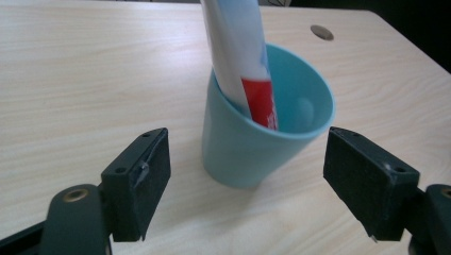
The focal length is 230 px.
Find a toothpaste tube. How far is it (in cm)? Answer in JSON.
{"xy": [232, 17], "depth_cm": 8.8}
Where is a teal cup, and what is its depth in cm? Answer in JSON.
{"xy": [246, 150], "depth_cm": 14.8}
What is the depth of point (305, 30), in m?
0.423
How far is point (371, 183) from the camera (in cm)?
7.3
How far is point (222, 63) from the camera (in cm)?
10.4
